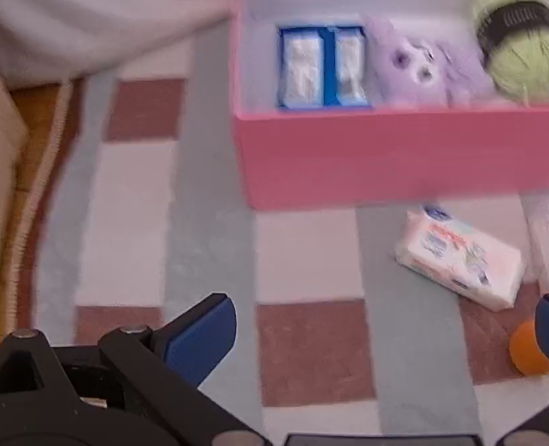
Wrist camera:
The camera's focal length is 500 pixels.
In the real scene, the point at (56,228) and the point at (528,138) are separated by 342 mm, point to point.
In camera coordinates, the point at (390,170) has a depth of 312 mm.
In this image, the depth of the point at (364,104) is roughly 355 mm.
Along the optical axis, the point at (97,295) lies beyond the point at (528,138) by 50 mm.
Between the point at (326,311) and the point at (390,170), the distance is 102 mm.
